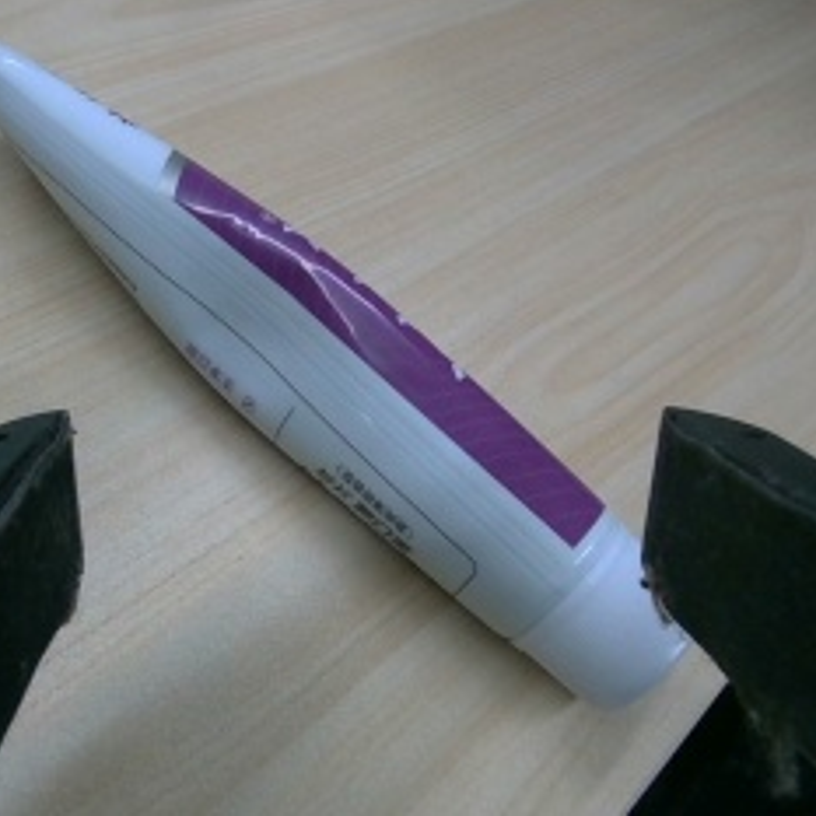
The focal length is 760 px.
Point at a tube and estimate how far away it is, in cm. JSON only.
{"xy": [330, 362], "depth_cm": 13.8}
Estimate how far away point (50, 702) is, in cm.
12.4
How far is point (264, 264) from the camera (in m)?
0.141
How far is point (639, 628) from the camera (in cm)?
12.7
